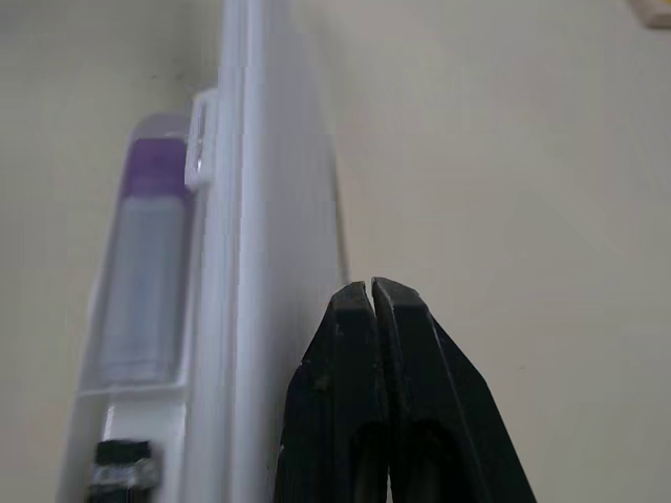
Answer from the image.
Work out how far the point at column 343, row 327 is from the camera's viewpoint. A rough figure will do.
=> About 7 centimetres from the camera.
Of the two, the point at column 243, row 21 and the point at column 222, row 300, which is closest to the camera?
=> Pretty sure it's the point at column 222, row 300.
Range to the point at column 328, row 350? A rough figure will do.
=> I'd say 7 centimetres.
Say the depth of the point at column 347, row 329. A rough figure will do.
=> I'd estimate 7 centimetres.
